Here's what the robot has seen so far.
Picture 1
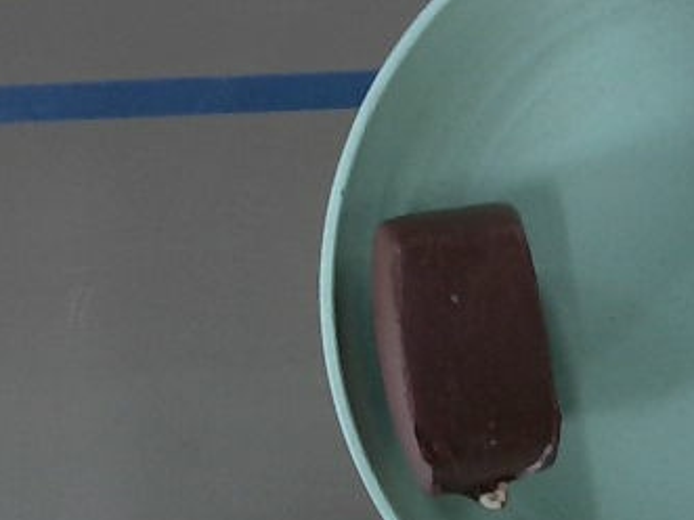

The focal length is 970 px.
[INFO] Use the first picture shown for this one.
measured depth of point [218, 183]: 0.26 m
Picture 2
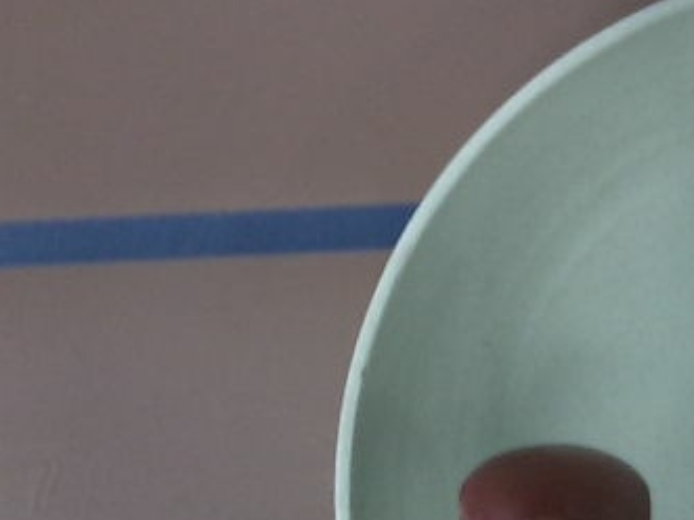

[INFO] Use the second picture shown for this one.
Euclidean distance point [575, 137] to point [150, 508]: 0.12 m
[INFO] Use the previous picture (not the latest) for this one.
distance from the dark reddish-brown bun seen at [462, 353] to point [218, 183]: 0.09 m
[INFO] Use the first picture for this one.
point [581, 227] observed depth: 0.24 m
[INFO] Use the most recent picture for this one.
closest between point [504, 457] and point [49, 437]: point [504, 457]
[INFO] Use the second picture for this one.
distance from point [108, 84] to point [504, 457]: 0.12 m
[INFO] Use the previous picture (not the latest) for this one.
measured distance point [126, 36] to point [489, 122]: 0.10 m
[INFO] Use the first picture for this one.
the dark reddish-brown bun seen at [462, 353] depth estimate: 0.21 m
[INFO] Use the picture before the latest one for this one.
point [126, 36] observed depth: 0.27 m
